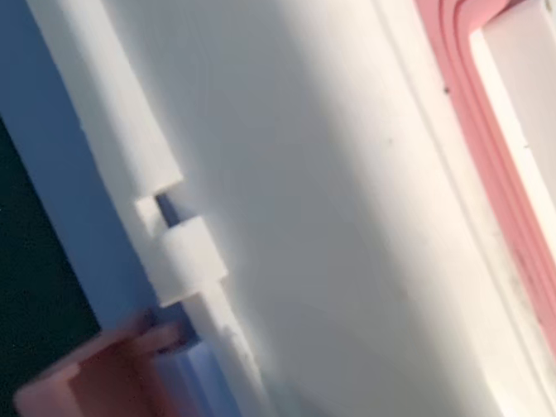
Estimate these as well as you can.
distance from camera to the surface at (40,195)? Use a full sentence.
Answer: The picture puts the surface at (40,195) at a depth of 16.4 cm.
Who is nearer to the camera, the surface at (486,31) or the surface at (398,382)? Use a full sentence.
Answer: Between the surface at (398,382) and the surface at (486,31), the nearer to the camera turns out to be the surface at (398,382).
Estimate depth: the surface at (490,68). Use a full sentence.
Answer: Judging by eye, the surface at (490,68) is 11.8 cm from the camera.
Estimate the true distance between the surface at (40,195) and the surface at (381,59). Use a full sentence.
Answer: In the real scene, the surface at (40,195) and the surface at (381,59) are separated by 12.0 cm, point to point.
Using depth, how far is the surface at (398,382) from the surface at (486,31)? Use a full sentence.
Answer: The real-world distance between the surface at (398,382) and the surface at (486,31) is approximately 7.5 cm.
